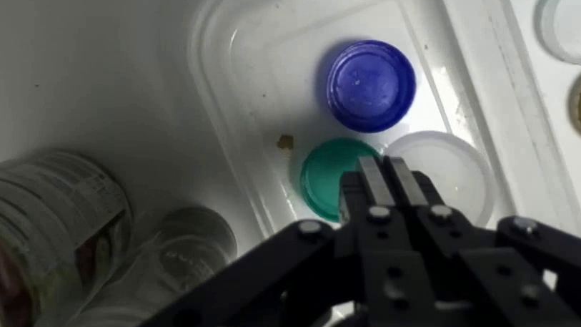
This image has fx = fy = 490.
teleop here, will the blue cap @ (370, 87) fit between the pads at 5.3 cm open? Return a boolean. True
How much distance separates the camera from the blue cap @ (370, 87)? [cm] 22.0 cm.
